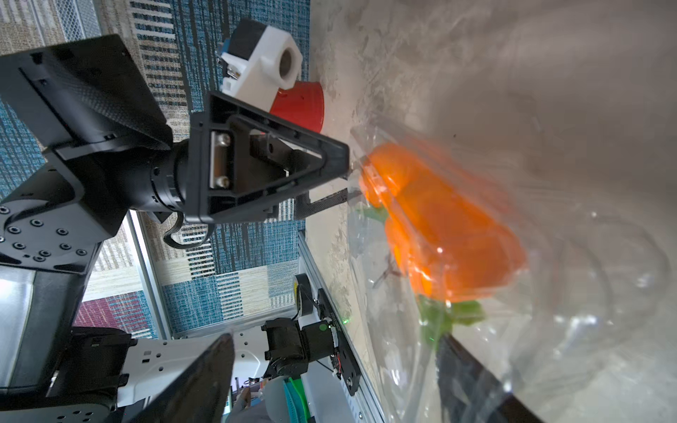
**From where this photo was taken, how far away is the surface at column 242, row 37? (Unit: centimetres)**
18.1 centimetres

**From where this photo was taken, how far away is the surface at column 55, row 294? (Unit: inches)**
8.9 inches

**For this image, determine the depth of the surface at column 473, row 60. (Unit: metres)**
0.166 metres

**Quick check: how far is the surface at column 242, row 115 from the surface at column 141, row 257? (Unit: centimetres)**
63.5 centimetres

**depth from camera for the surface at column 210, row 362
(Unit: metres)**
0.076 metres

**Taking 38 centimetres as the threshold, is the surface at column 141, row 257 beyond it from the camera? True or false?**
True

